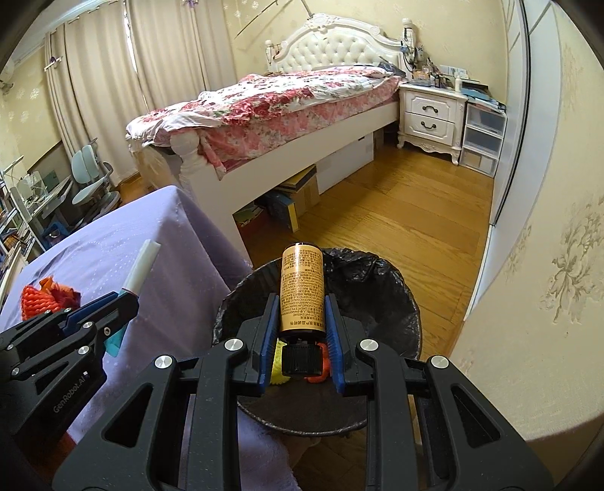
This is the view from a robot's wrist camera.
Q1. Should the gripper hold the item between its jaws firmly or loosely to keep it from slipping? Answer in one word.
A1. Firmly

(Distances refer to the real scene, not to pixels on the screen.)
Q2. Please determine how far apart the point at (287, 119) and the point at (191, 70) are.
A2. 253.4 centimeters

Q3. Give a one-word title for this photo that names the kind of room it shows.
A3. Bedroom

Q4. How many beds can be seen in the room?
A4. One bed

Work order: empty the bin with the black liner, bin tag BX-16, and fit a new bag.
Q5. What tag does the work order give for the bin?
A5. BX-16

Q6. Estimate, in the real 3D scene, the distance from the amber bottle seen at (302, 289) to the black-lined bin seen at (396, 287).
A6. 22.7 centimeters

